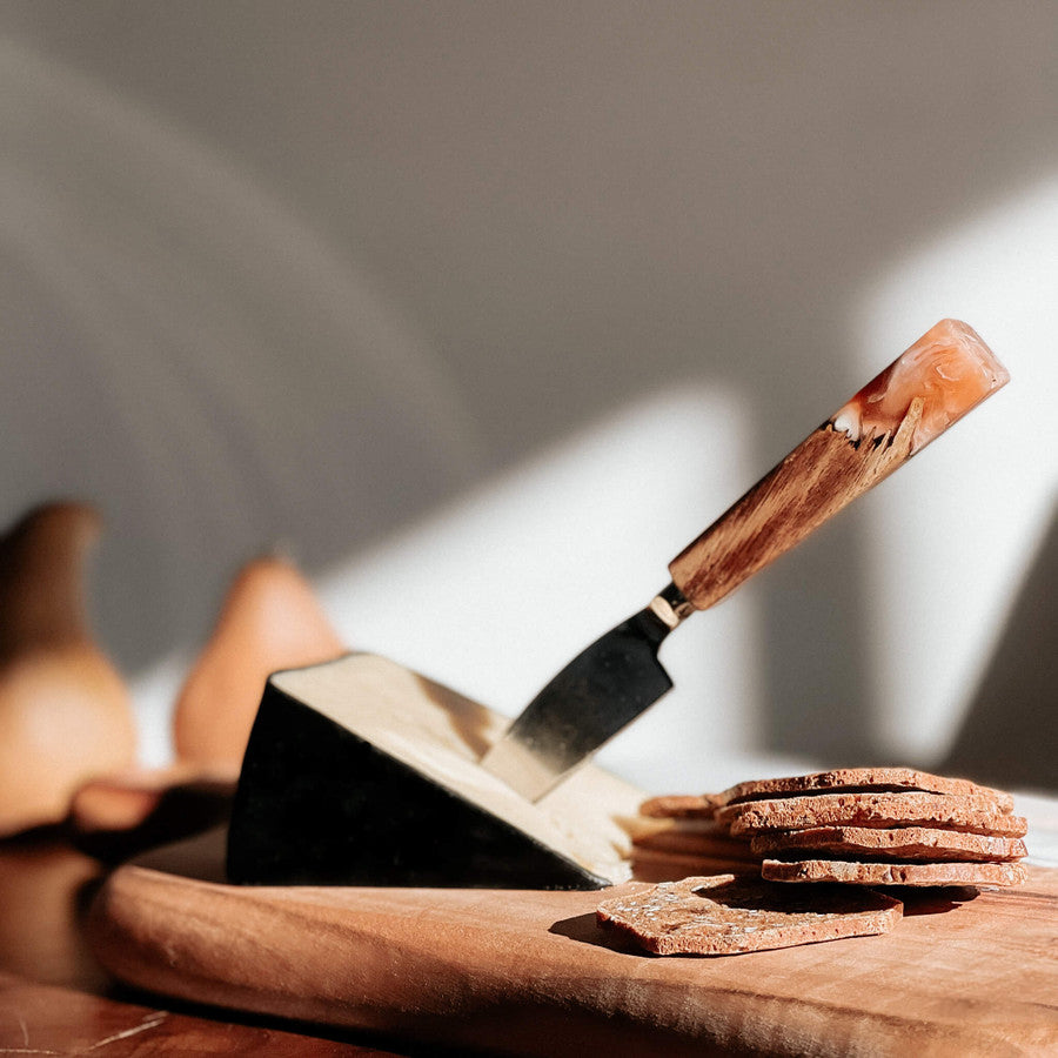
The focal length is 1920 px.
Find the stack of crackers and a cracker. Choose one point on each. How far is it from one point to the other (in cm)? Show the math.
Stack of crackers: at (809, 849), depth ≈ 37.2 cm
Cracker: at (742, 915), depth ≈ 36.8 cm
Offset in the image plane ≈ 1.8 cm
Depth offset = 37.2 − 36.8 = 0.4 cm
Straight-line distance = √(offset in the image plane² + depth offset²) = √(1.8² + 0.4²) = 1.8 cm
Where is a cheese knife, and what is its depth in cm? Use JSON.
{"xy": [749, 550], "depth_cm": 40.5}
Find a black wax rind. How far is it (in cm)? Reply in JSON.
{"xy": [368, 816], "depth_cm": 40.2}
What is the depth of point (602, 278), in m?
0.572
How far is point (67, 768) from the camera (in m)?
0.561
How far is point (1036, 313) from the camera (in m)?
0.525
